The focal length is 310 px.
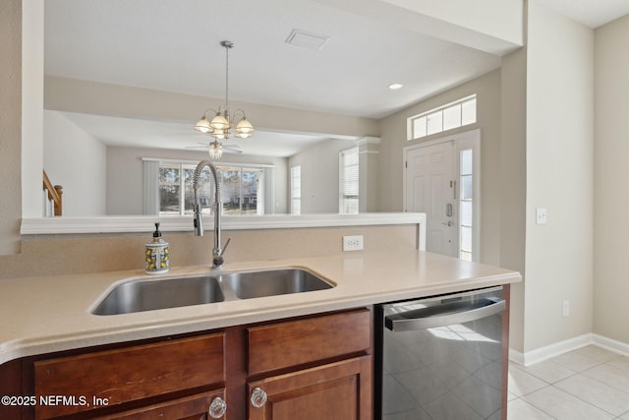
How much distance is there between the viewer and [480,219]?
3334 millimetres

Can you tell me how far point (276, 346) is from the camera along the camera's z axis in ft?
2.94

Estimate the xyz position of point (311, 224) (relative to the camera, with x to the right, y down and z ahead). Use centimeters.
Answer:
(-2, 8, 166)

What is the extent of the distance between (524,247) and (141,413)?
2.51m

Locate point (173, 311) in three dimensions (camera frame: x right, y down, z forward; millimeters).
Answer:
(-386, 277, 851)

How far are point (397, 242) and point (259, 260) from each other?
0.84m

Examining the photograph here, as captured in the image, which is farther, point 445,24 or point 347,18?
point 347,18

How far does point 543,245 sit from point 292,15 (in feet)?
8.43

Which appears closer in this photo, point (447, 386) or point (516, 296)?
point (447, 386)

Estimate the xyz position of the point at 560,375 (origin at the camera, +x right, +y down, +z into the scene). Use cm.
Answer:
(171, 115, 217)

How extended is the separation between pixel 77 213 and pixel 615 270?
7.01 metres

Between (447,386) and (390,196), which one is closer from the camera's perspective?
(447,386)

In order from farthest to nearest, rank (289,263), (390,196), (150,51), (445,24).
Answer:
(390,196)
(150,51)
(445,24)
(289,263)

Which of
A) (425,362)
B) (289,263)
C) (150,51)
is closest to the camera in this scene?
(425,362)

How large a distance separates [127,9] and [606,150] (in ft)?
12.6

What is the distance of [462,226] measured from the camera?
3.57 meters

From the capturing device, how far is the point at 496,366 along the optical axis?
127cm

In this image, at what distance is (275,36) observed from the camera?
261 centimetres

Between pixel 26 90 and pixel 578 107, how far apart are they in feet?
11.6

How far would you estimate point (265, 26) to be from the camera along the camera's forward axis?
2459 millimetres

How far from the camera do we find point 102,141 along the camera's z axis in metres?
6.77

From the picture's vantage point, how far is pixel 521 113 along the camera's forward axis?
7.57ft

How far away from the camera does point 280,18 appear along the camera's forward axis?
92.9 inches
